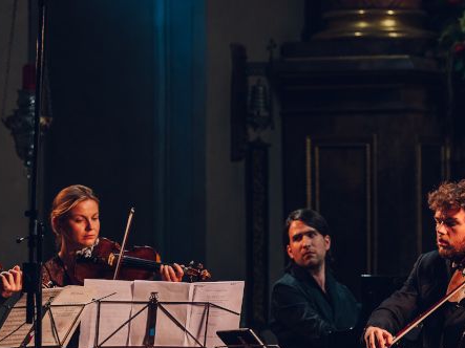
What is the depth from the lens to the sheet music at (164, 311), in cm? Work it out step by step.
Opposite edges: (164, 281), (164, 347)
Physical span across the line of sight ≈ 26.1 cm
Span in pixels = 347 − 281 = 66 px
Focal length ≈ 2310 px
Distance from the camera = focal length × physical span / span in pixels = 2310 × 26.1 / 66 = 913.5 cm
